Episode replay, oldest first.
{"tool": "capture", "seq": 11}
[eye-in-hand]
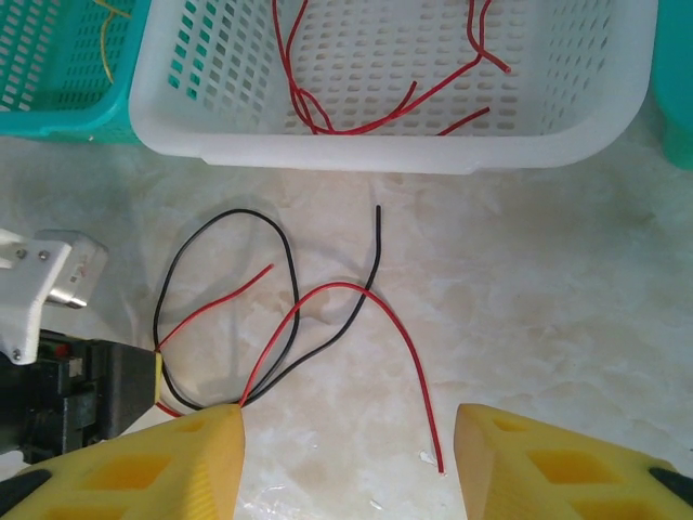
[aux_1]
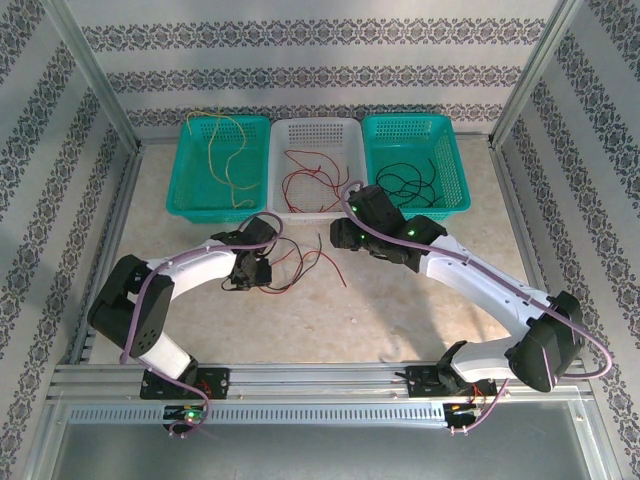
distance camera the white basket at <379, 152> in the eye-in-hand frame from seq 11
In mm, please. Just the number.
194

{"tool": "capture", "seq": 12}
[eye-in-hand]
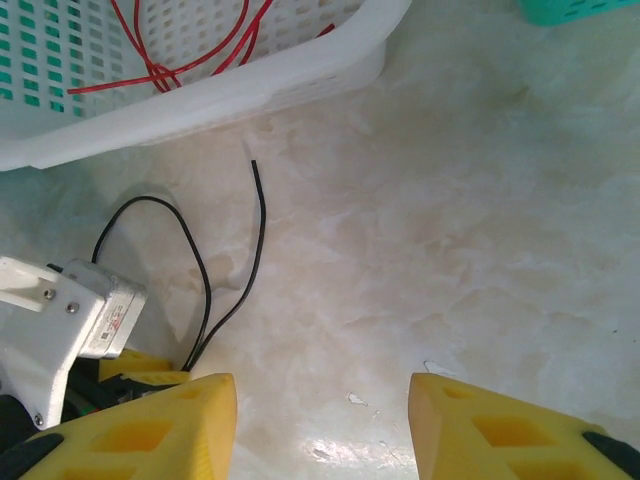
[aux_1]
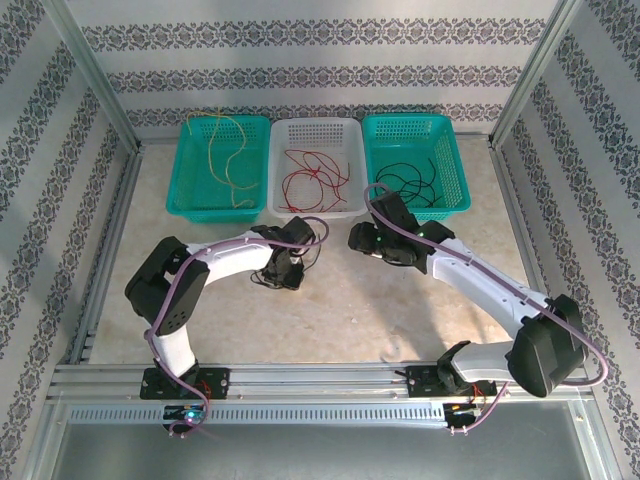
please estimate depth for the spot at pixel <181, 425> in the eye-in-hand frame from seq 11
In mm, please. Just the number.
79

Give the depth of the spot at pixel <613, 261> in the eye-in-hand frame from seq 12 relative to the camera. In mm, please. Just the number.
188

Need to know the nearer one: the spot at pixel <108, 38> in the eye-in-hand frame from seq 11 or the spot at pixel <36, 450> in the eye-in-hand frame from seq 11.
spot at pixel <36, 450> in the eye-in-hand frame from seq 11

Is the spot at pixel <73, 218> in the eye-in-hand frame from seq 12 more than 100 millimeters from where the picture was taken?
yes

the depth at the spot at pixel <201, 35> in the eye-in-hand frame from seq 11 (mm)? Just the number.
280

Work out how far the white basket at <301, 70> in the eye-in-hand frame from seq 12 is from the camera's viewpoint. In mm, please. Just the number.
140

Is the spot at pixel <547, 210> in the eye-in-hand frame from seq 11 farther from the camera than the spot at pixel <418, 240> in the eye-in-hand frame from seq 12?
yes

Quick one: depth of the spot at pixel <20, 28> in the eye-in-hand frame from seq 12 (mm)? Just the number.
247

